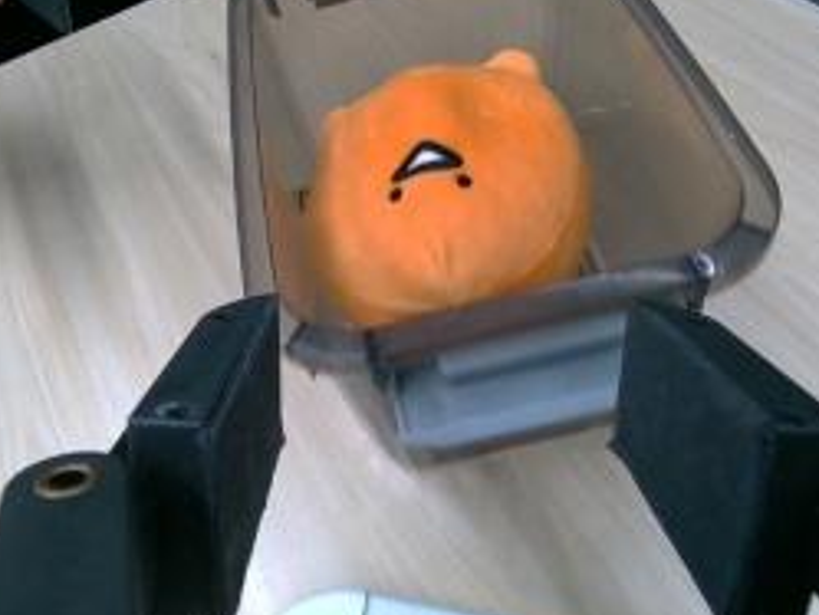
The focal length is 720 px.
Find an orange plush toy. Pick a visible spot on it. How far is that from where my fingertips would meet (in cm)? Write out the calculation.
Where the fingertips would meet: pixel (438, 338), depth ≈ 11.2 cm
Orange plush toy: pixel (445, 208), depth ≈ 26.0 cm
Forward = object depth − fingertip depth = 26.0 − 11.2 = 14.8 cm
Right of the fingertips ≈ 1.4 cm
Down from the fingertips ≈ -3.8 cm
Distance = √(forward² + right² + down²) = √(14.8² + 1.4² + (-3.8)²) = 15.3 cm
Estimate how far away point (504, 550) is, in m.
0.288
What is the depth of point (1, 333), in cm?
40.1
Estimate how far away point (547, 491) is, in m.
0.299
